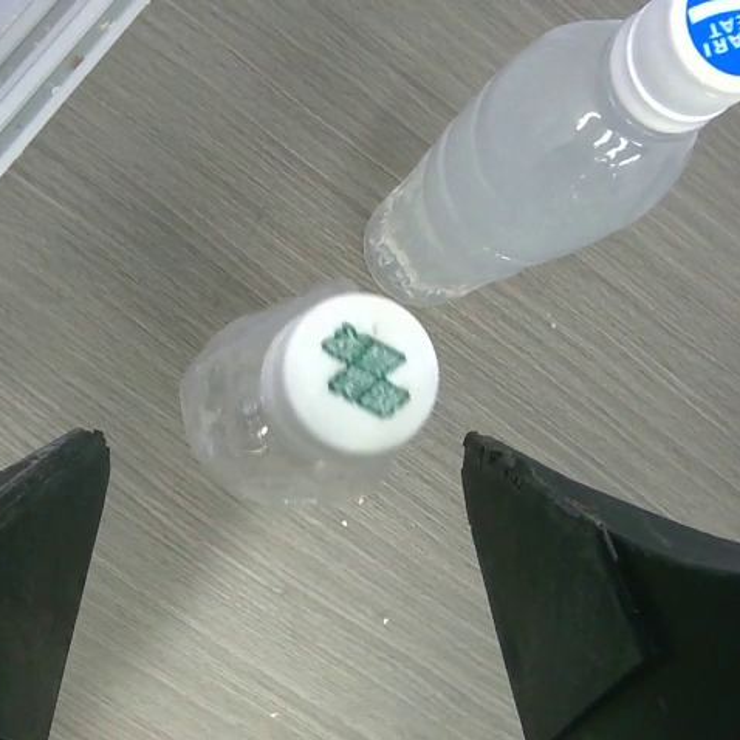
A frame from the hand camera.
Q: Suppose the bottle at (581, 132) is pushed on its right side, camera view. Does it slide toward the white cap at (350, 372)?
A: yes
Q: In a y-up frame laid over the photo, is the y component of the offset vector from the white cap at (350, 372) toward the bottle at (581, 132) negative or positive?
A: positive
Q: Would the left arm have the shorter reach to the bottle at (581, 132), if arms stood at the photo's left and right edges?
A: no
